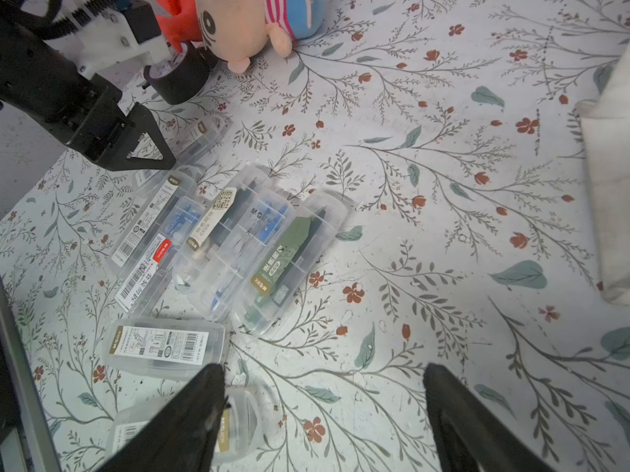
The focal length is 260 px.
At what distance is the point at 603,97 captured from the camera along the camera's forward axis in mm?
177

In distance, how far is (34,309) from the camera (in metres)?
0.35

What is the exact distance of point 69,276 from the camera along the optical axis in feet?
1.16

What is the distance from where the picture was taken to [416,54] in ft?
0.97

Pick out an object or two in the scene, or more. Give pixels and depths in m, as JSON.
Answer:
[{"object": "green compass case", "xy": [289, 253], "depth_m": 0.236}]

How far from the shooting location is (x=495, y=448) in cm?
6.3

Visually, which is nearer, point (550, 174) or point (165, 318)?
point (550, 174)

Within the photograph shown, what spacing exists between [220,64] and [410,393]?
0.48 meters

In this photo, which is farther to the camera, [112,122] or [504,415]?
[112,122]

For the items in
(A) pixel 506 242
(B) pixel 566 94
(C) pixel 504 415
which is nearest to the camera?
(C) pixel 504 415

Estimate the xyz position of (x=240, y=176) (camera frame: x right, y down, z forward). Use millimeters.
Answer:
(-82, -62, 296)

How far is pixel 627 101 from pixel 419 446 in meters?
0.26

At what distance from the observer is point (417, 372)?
0.19 metres

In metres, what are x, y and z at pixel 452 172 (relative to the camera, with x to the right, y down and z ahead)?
(0.123, -0.054, 0.231)

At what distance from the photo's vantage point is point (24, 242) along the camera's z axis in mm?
420

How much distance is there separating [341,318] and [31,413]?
1.123 ft

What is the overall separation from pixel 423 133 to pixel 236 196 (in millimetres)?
201

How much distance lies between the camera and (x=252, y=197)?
0.913ft
